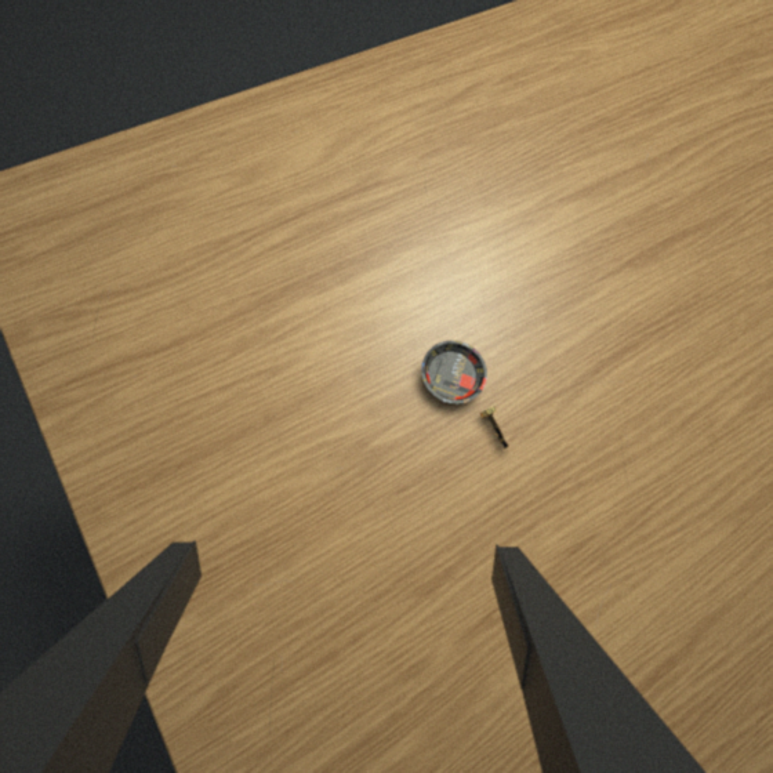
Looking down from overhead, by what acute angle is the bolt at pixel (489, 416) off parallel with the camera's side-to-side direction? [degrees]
65

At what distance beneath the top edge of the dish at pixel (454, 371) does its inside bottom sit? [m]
0.009

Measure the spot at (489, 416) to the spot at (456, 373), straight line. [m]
0.050

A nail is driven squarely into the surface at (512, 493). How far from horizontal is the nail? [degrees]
90

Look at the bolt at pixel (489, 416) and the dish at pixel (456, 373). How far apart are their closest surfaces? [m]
0.013

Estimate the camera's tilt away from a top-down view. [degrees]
18

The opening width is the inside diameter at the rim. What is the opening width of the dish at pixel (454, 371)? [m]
0.055

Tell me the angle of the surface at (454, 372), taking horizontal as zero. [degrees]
0

